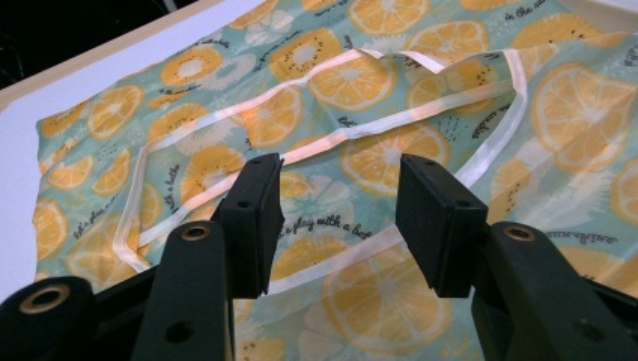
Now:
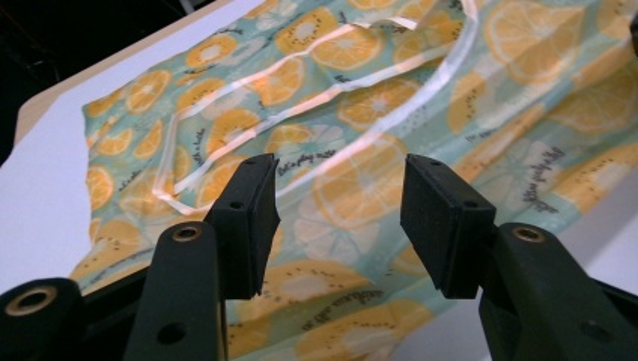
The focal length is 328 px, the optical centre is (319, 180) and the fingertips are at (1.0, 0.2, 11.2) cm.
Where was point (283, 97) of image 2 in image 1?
[275, 137]
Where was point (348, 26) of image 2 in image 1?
[354, 52]
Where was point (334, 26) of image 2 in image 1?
[338, 51]
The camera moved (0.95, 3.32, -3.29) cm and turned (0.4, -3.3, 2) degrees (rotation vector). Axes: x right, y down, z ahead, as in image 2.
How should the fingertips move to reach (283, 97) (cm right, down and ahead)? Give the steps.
Same point in image 1: (275, 137)
Lens distortion: small
Without the rotation = (275, 137) rotated by (-0.4, 3.3, -2) degrees = (293, 141)
Disparity in y = 141 − 97 = 44 px
Pixels from centre = 141 − 180 = -39 px
Depth = (focal length × move down − pixels from centre × move ahead) ÷ disparity = (328 × 3.32 − (-39) × (-3.29)) ÷ 44 = (1088.96 − 128.31) ÷ 44 = 960.65 ÷ 44 = 21.8 cm
Right of the camera = (x − centre x) × depth ÷ focal length = (283 − 319) × 21.8 ÷ 328 = -2.4 cm
Down from the camera = (y − centre y) × depth ÷ focal length = (97 − 180) × 21.8 ÷ 328 = -5.5 cm
From the fingertips = (right, down, depth) − fingertips = (-2.4, -5.5, 21.8) − (1.0, 0.2, 11.2) = (-3.4, -5.7, 10.6) cm
Between the fingers? no
